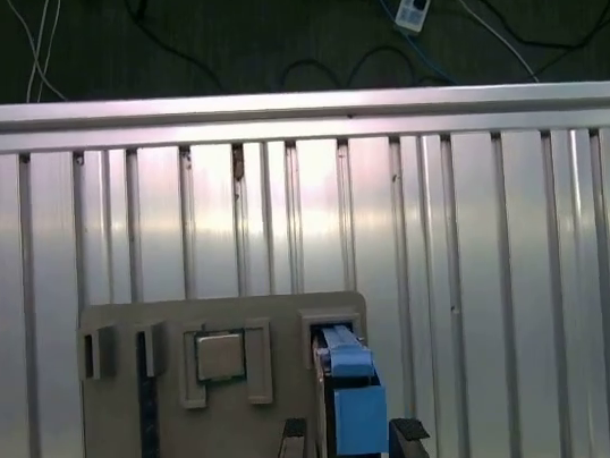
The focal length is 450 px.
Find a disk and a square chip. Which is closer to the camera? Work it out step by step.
Disk: at (352, 401), depth: about 17.8 cm
Square chip: at (219, 356), depth: about 31.7 cm
Comparison: 17.8 < 31.7
Closer: disk
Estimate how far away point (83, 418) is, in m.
0.327
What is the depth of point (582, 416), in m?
0.341
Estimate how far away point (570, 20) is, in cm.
120.5
